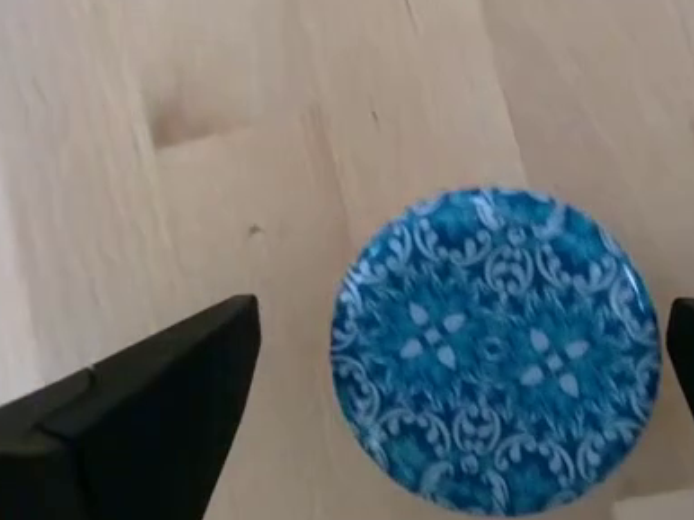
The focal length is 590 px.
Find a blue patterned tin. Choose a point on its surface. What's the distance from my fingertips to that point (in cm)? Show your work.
Where the fingertips would meet: pixel (474, 326), depth ≈ 10.9 cm
Blue patterned tin: pixel (495, 375), depth ≈ 10.4 cm
Forward = object depth − fingertip depth = 10.4 − 10.9 = -0.5 cm
Right of the fingertips ≈ 0.3 cm
Down from the fingertips ≈ 0.8 cm
Distance = √(forward² + right² + down²) = √((-0.5)² + 0.3² + 0.8²) = 1.0 cm
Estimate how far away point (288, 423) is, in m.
0.150
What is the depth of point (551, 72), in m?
0.145
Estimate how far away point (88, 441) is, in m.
0.060
